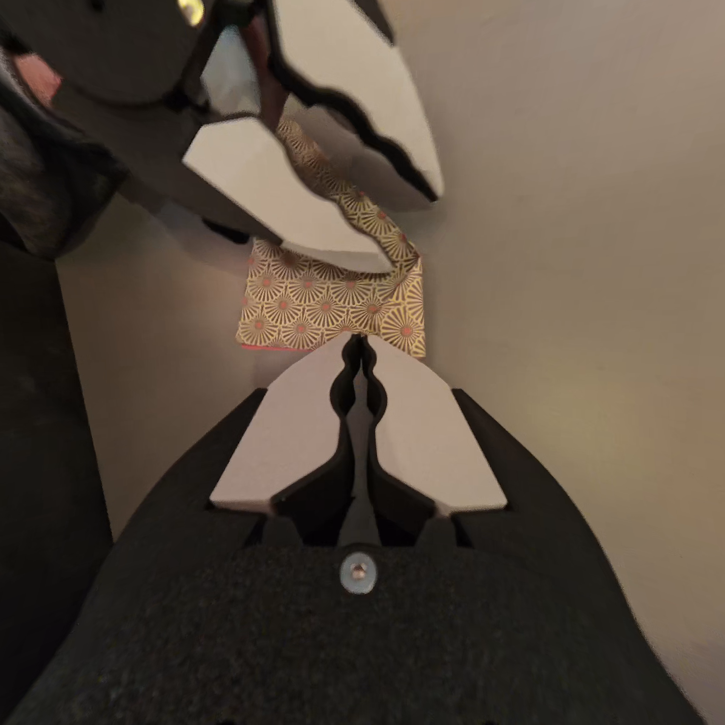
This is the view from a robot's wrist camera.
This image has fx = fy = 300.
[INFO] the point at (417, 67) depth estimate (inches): 6.6
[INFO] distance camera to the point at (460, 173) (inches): 6.2
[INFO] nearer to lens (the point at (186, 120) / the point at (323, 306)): point at (186, 120)
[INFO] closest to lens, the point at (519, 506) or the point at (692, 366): point at (519, 506)
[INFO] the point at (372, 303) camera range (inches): 6.2
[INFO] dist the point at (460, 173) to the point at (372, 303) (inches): 3.2
